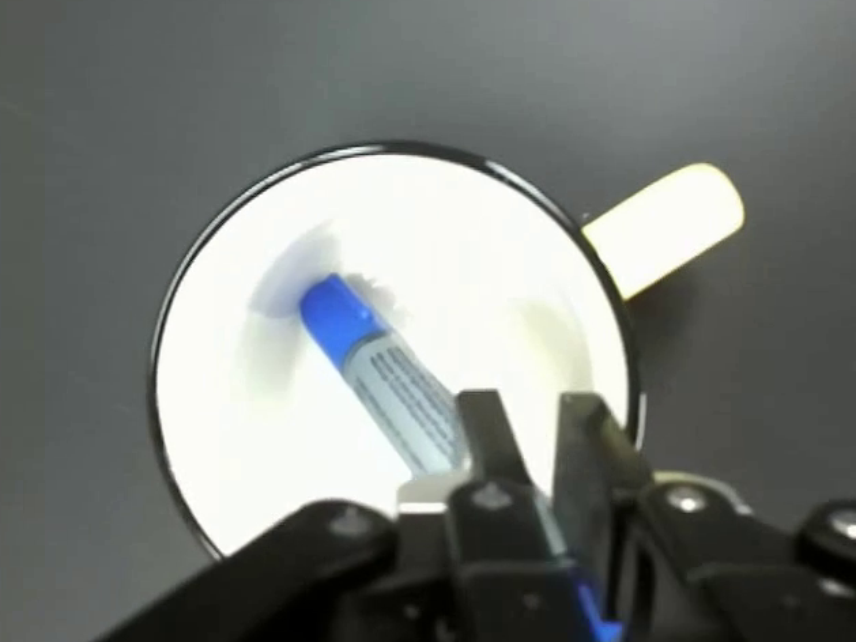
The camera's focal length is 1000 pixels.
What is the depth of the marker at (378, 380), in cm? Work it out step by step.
Actual span ≈ 1.6 cm
Endpoints: (357, 396), (414, 354)
Apparent span = √((414 − 357)² + (396 − 354)²) = 71 px
Distance = focal length × actual span ÷ apparent span = 1000 × 1.6 ÷ 71 = 22.5 cm
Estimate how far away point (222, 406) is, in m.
0.198
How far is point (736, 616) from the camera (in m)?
0.096
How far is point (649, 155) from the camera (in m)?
0.259
